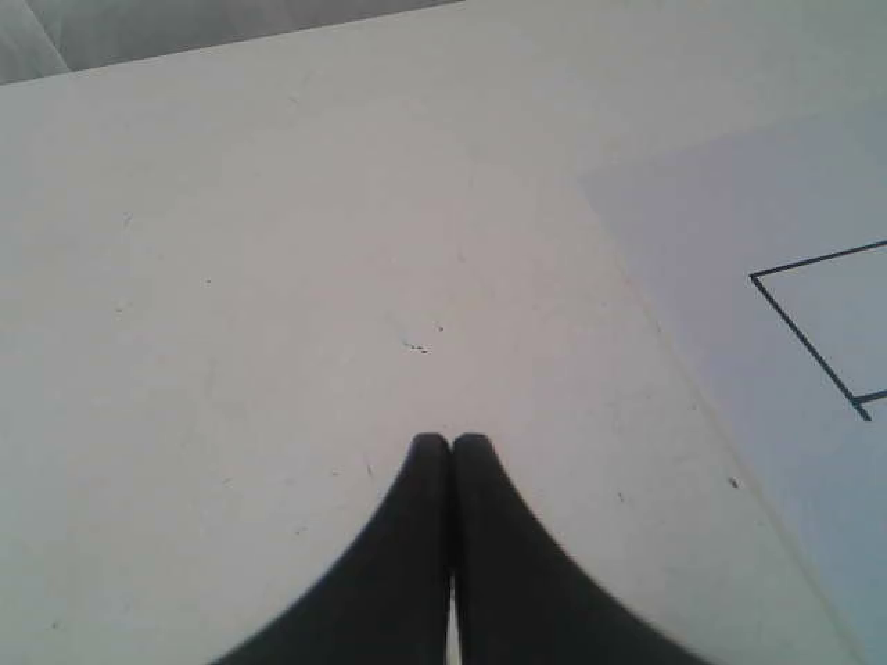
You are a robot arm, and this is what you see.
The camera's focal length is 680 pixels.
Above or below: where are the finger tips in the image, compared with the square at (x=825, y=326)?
Below.
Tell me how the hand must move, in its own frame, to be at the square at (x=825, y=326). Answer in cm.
right by 16.3, down by 4.2, forward by 17.3
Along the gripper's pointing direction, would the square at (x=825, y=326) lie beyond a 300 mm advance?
Nope.
